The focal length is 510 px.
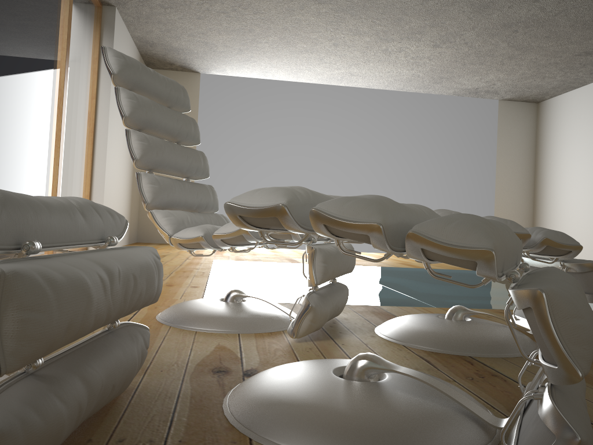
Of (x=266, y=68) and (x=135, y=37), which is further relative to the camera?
(x=266, y=68)

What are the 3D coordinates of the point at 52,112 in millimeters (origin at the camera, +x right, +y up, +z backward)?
(-1863, 726, -3926)

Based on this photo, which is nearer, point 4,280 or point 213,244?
point 4,280

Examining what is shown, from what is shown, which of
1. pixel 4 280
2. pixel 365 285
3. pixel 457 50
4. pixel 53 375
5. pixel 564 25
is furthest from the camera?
pixel 457 50

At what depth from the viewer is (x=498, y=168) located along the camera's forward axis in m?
7.93

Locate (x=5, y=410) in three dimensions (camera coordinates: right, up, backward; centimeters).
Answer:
(-35, -24, -61)

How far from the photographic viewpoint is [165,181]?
1.85 meters

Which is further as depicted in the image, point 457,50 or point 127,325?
point 457,50

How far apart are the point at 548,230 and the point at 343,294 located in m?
0.76

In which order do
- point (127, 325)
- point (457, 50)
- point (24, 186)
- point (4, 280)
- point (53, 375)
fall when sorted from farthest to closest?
point (457, 50)
point (24, 186)
point (127, 325)
point (53, 375)
point (4, 280)

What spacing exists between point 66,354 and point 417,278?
11.1 feet

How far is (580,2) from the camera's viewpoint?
4541 mm

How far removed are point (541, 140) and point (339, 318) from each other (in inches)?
277

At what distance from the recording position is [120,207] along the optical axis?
5.90 m

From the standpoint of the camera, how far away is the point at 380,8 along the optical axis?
4881 millimetres

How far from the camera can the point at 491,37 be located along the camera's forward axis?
546cm

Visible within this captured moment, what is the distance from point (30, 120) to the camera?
3.49 meters

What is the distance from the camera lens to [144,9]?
5180 millimetres

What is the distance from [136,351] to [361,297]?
1815 millimetres

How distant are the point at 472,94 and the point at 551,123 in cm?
124

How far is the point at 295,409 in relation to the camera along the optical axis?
90 centimetres

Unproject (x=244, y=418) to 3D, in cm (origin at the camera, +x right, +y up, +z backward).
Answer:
(-9, -38, -92)

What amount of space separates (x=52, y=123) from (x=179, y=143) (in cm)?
222
